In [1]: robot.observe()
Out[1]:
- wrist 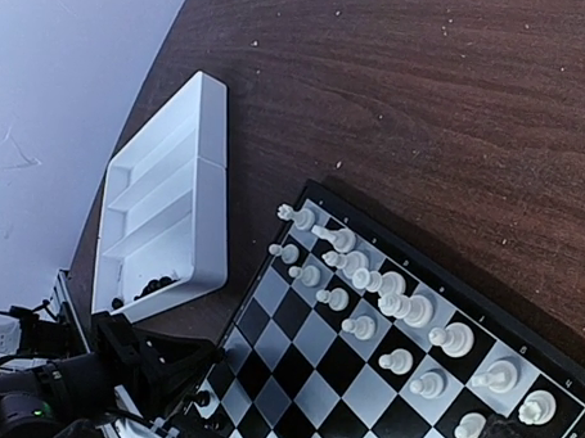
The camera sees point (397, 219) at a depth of 30.7 centimeters.
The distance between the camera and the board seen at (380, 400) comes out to 25.6 centimeters.
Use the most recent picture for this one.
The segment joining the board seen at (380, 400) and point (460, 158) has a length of 16.9 centimeters.
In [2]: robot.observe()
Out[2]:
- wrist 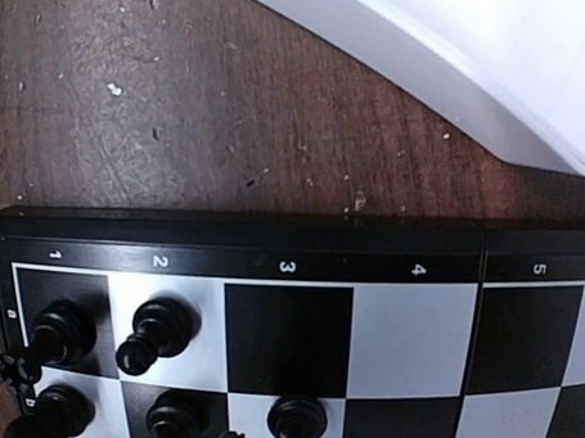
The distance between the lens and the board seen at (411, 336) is 10.4 centimeters.
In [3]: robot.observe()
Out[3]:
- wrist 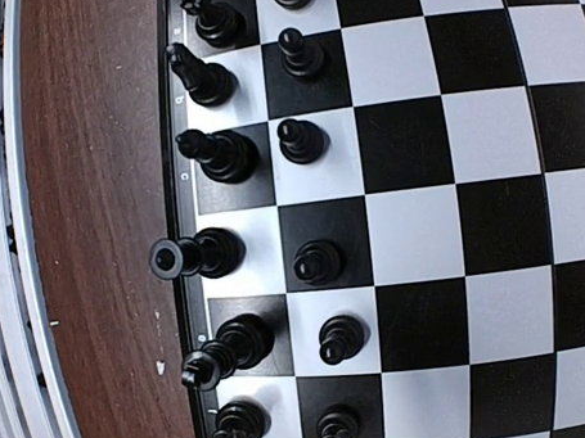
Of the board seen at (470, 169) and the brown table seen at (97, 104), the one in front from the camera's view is the board.
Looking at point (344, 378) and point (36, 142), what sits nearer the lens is point (344, 378).
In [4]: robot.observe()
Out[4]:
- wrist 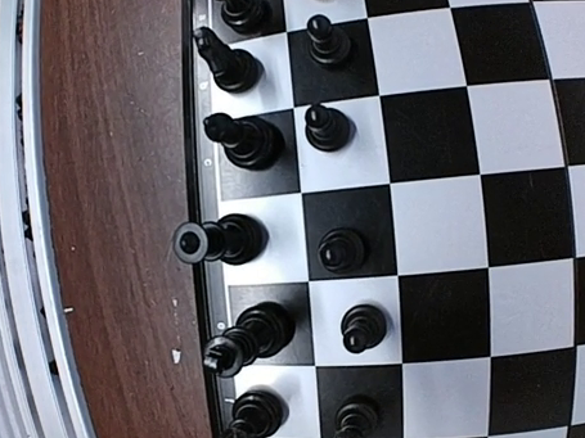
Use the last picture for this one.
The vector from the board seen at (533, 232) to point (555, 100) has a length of 4.7 centimeters.
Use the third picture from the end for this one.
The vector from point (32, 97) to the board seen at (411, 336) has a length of 13.0 centimeters.
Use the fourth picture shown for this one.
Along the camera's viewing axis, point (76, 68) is 20.7 centimeters out.
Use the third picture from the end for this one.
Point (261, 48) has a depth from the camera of 11.0 centimeters.
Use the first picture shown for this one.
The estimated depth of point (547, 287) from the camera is 21.9 centimeters.
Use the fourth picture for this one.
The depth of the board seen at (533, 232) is 13.3 centimeters.
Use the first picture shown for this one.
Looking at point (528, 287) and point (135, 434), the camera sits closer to point (528, 287).
